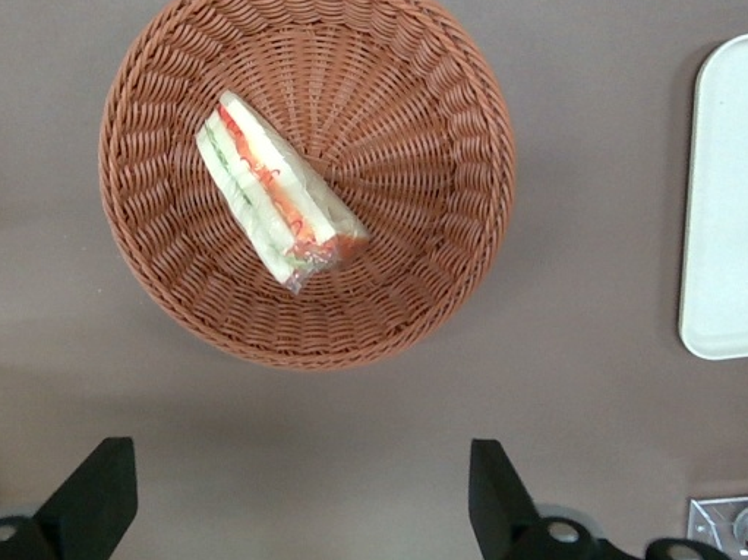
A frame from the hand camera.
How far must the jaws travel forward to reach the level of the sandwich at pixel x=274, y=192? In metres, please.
Approx. 0.206 metres.

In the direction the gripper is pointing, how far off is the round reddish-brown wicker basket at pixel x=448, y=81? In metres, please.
It's 0.257 metres.

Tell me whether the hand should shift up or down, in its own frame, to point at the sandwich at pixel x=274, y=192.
In the tool frame, the vertical direction toward the sandwich at pixel x=274, y=192 is up.

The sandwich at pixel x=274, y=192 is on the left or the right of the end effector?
Confirmed: left.

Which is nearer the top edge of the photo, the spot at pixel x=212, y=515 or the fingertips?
The fingertips are closer to the top edge than the spot at pixel x=212, y=515.

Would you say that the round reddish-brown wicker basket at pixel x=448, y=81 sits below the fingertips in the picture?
No.

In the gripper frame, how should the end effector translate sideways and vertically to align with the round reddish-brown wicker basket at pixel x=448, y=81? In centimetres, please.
The gripper should go 8.3 centimetres right and 14.0 centimetres up.

